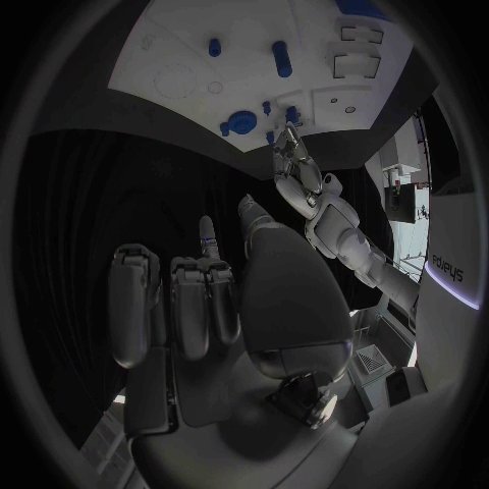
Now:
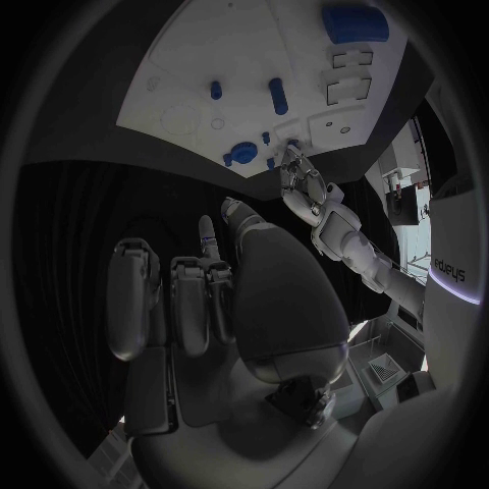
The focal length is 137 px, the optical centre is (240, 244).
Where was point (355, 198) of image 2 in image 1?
[353, 188]
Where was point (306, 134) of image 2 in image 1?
[309, 109]
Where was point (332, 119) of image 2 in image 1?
[337, 96]
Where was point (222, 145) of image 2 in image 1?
[219, 112]
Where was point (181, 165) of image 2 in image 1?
[176, 133]
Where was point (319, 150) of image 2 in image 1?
[321, 128]
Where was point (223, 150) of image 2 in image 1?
[220, 118]
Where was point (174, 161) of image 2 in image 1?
[168, 128]
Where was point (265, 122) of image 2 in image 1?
[266, 90]
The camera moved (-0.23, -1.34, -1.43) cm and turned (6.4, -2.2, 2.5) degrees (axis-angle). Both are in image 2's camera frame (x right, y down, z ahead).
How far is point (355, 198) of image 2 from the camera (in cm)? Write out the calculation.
Match in image 1: (353, 188)
Lens distortion: too large to triangulate
Estimated depth ≈ 107.0 cm
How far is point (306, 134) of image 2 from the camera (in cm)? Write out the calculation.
Match in image 1: (309, 109)
Lens distortion: too large to triangulate
Estimated depth ≈ 23.8 cm
